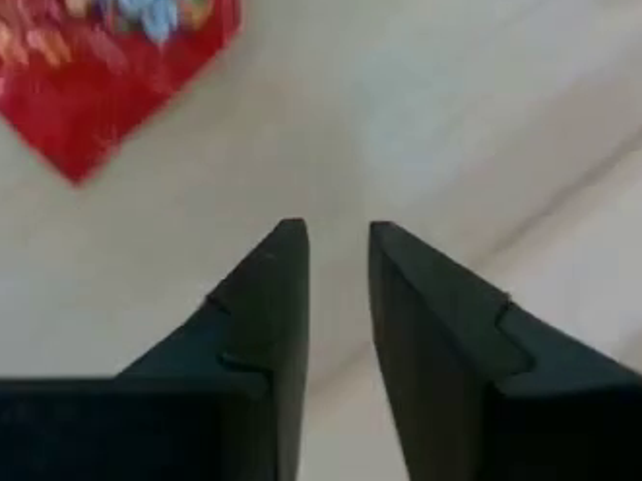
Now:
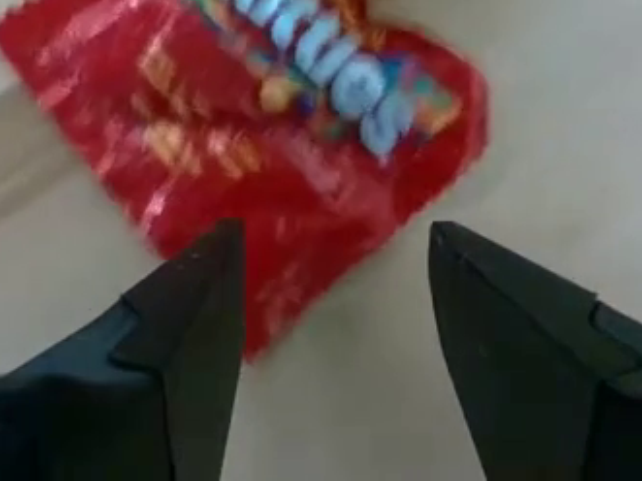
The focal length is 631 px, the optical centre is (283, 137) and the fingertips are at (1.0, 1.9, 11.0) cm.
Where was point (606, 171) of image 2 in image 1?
[326, 44]
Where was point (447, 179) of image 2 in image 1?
[208, 56]
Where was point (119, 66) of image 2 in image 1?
out of view
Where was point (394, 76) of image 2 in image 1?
out of view
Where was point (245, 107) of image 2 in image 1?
[55, 12]
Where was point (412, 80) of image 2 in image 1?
out of view
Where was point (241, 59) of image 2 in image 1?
out of view
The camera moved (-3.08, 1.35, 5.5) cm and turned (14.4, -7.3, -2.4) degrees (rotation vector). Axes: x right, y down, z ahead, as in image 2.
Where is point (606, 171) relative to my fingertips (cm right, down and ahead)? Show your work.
Match in image 1: (326, 44)
Lens distortion: small
With the camera's turn undone = (326, 44) rotated by (-14.4, 7.3, 2.4) degrees = (408, 207)
Shift in x = 408 − 606 = -198 px
Pixels from centre = 408 − 283 = 125 px
Depth = (focal length × move right − pixels from centre × move ahead) / shift = (631 × (-3.08) − 125 × 5.5) / (-198) = (-1943.48 − 687.5) / (-198) = -2630.98 / (-198) = 13.3 cm
Right of the camera = (x − centre x) × depth / focal length = (606 − 283) × 13.3 / 631 = 6.8 cm
Down from the camera = (y − centre y) × depth / focal length = (171 − 137) × 13.3 / 631 = 0.7 cm
Offset = (right, down, depth) − fingertips = (6.8, 0.7, 13.3) − (1.0, 1.9, 11.0) = (5.8, -1.2, 2.3) cm
Between the fingers? no
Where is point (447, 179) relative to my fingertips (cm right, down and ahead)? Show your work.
Match in image 1: (208, 56)
Lens distortion: small
With the camera's turn undone = (208, 56) rotated by (-14.4, 7.3, 2.4) degrees = (289, 214)
Shift in x = 289 − 447 = -158 px
Pixels from centre = 289 − 283 = 6 px
Depth = (focal length × move right − pixels from centre × move ahead) / shift = (631 × (-3.08) − 6 × 5.5) / (-158) = (-1943.48 − 33) / (-158) = -1976.48 / (-158) = 12.5 cm
Right of the camera = (x − centre x) × depth / focal length = (447 − 283) × 12.5 / 631 = 3.2 cm
Down from the camera = (y − centre y) × depth / focal length = (179 − 137) × 12.5 / 631 = 0.8 cm
Offset = (right, down, depth) − fingertips = (3.2, 0.8, 12.5) − (1.0, 1.9, 11.0) = (2.2, -1.1, 1.5) cm
Between the fingers? no
